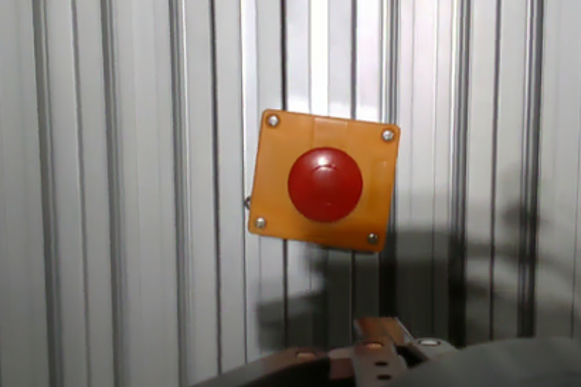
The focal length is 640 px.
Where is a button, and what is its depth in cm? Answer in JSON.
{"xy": [326, 176], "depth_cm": 33.7}
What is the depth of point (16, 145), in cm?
42.8
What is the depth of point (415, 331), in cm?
42.5
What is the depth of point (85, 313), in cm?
43.7
